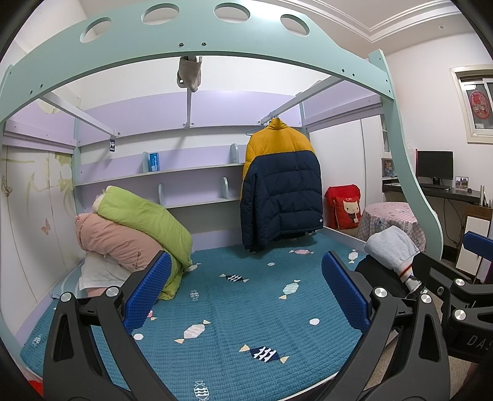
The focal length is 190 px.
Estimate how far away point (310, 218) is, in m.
1.164
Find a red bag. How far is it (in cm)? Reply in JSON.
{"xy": [348, 215], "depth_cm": 148.6}
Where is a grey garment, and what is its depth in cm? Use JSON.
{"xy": [189, 76], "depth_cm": 44.1}
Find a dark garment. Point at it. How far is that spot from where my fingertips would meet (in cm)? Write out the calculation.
Where the fingertips would meet: at (247, 249), depth ≈ 13.1 cm
Dark garment: at (281, 196), depth ≈ 114.6 cm
Forward = object depth - fingertip depth = 114.6 - 13.1 = 101.5 cm
Right of the fingertips ≈ 20.2 cm
Down from the fingertips ≈ -5.3 cm
Distance = √(forward² + right² + down²) = √(101.5² + 20.2² + (-5.3)²) = 103.6 cm
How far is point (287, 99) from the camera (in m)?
1.332
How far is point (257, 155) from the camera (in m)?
1.061
